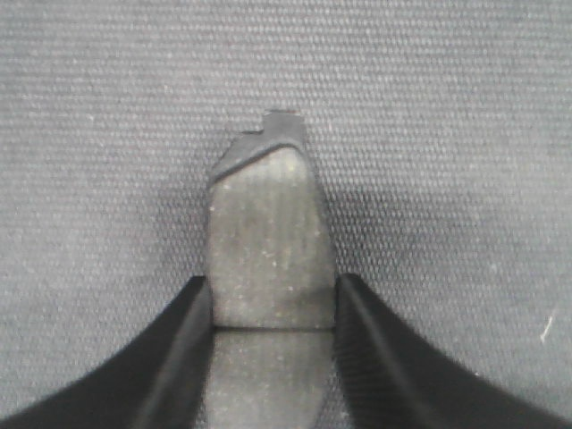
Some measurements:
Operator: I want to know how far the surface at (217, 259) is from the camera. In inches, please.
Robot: Maybe 4.8 in.
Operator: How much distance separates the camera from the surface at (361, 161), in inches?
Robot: Maybe 5.6 in.
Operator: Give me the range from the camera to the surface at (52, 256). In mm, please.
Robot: 148 mm, roughly.
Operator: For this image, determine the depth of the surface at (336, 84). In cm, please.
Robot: Somewhere near 14.0 cm.
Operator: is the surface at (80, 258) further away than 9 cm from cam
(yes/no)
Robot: Yes
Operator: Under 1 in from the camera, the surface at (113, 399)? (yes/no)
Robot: No
